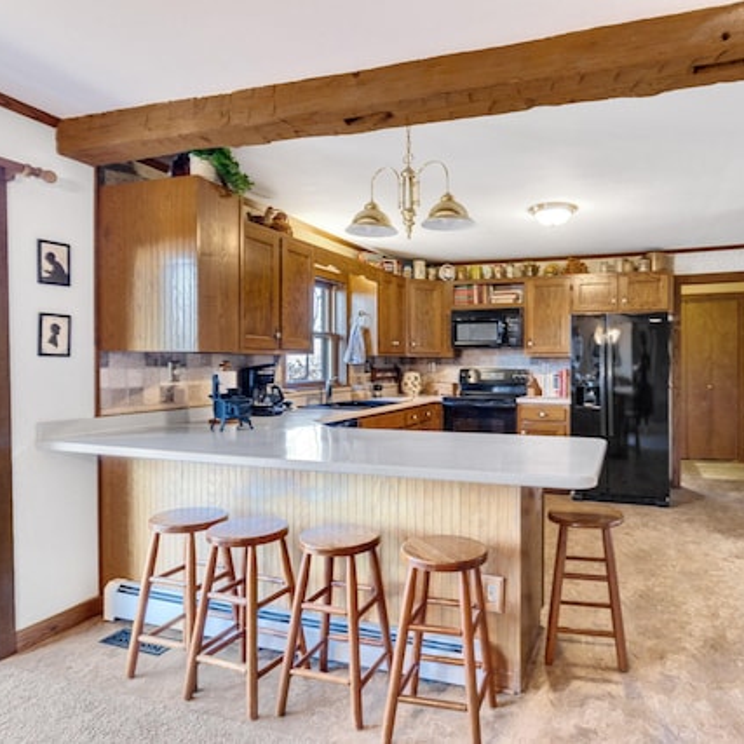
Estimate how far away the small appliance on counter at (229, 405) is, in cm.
291.2
